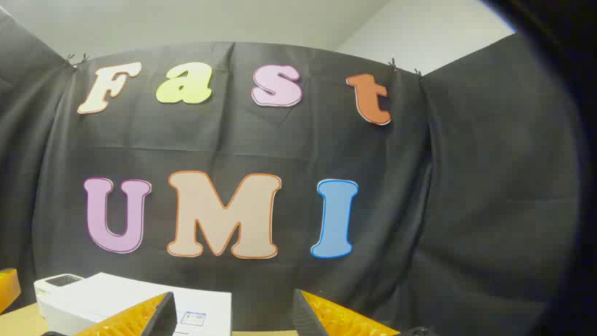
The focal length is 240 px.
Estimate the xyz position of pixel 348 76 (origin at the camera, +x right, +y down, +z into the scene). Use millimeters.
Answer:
(236, -447, 935)

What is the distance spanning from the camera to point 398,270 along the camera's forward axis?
2.627ft

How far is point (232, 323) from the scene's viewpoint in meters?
0.592

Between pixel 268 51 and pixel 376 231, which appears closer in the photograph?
pixel 376 231

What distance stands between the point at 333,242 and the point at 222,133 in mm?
565

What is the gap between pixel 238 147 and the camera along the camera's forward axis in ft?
2.481

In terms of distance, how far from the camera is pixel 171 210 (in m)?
0.645

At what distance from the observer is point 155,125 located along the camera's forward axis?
2.350 ft

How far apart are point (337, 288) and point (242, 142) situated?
67.0 cm

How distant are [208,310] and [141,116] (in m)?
0.783

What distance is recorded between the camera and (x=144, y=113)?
71.9 centimetres

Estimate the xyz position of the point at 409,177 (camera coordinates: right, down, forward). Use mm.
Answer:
(452, 27, 861)

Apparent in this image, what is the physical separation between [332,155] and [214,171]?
16.12 inches

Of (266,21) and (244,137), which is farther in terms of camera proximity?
(266,21)

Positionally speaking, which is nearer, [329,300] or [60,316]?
[60,316]

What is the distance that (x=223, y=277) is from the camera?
63.0 cm

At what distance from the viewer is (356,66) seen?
3.173 ft

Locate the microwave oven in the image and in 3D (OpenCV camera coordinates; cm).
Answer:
[205,325], at (-15.2, 32.9, 30.9)
